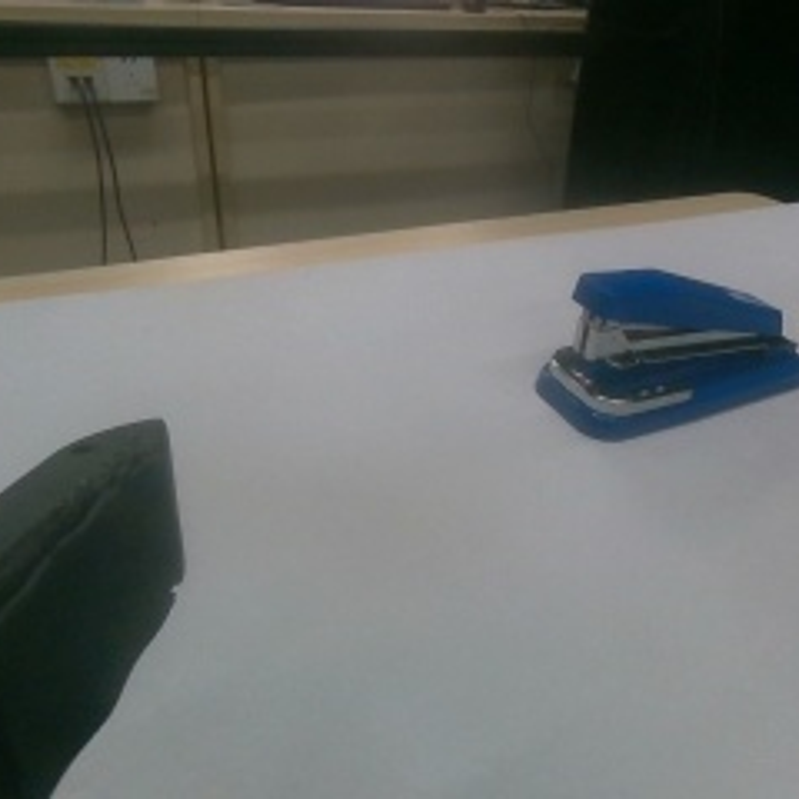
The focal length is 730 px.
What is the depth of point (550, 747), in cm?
18.5
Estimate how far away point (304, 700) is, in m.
0.192
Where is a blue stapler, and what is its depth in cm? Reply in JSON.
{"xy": [680, 354], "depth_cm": 32.1}
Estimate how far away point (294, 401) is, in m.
0.317
